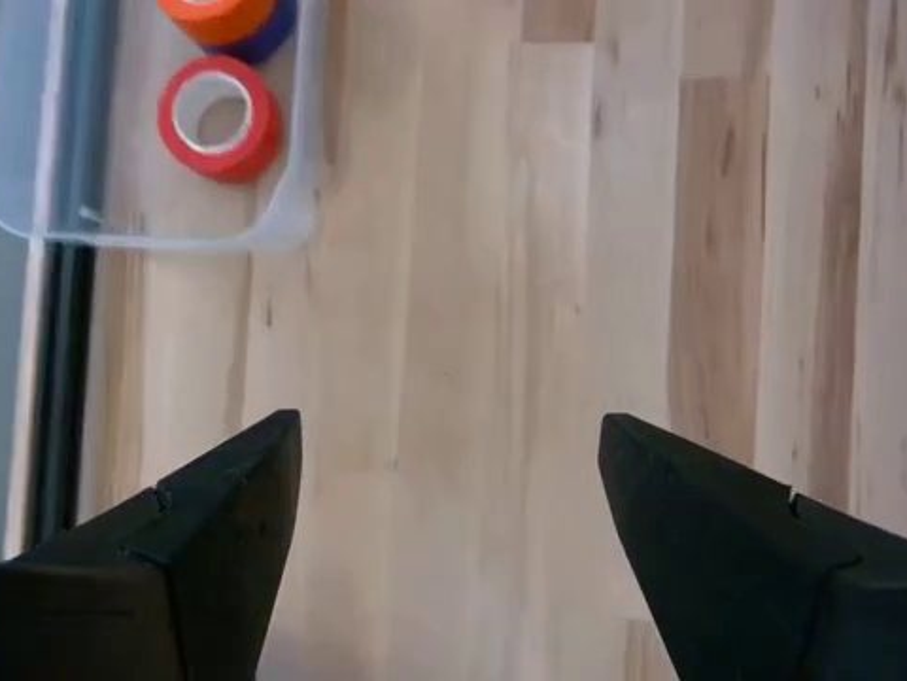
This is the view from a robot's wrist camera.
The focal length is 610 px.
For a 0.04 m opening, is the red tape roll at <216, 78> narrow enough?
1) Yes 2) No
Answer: 2
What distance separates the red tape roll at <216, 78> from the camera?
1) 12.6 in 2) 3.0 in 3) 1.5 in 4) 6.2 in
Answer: 1
